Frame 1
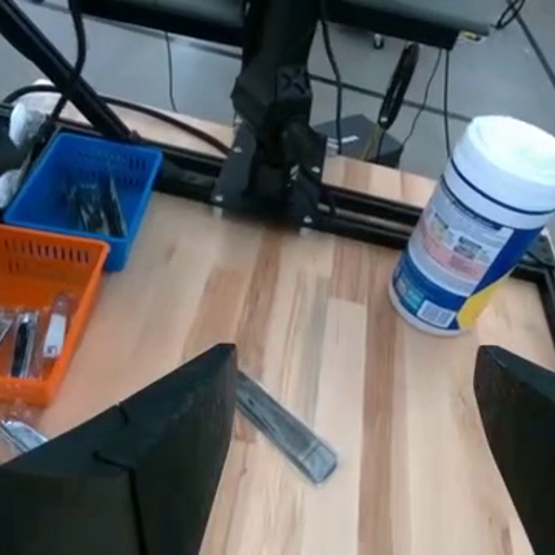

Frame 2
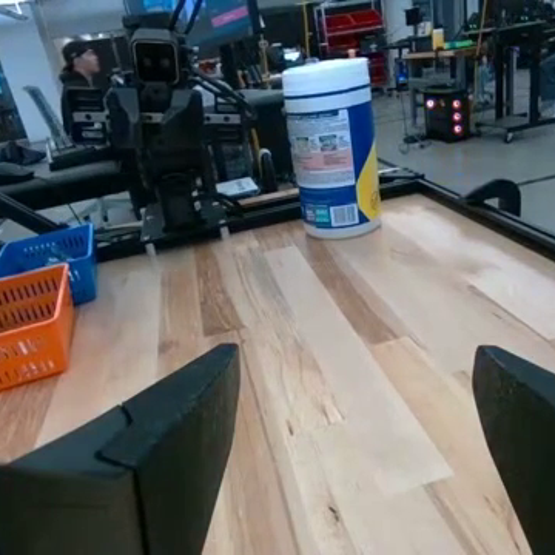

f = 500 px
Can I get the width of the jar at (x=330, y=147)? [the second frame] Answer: 10.3 cm
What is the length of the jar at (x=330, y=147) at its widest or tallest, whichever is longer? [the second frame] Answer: 21.3 cm
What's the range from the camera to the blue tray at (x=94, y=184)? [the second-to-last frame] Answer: 55.9 cm
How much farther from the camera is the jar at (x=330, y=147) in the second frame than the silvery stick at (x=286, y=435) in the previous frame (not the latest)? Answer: 17.2 cm
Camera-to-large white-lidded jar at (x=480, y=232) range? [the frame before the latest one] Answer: 44.1 cm
